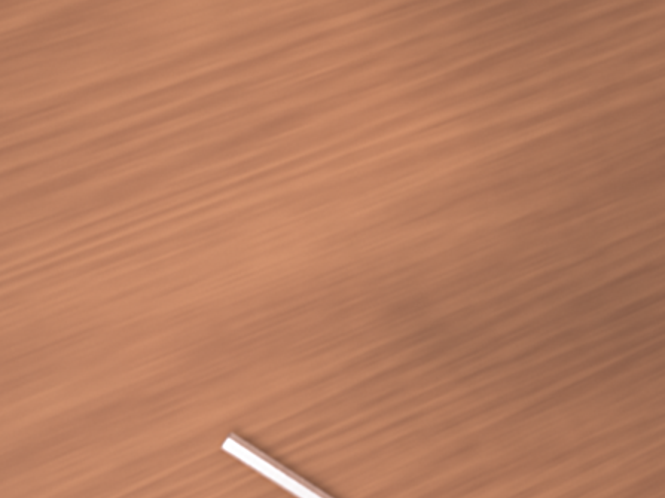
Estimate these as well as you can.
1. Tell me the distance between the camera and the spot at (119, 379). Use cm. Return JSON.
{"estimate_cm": 19.3}
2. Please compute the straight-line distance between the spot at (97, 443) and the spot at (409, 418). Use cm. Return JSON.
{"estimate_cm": 10.3}
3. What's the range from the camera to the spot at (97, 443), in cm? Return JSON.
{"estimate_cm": 19.2}
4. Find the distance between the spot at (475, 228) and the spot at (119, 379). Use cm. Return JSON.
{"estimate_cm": 12.8}
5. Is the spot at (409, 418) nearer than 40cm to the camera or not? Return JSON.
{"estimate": true}
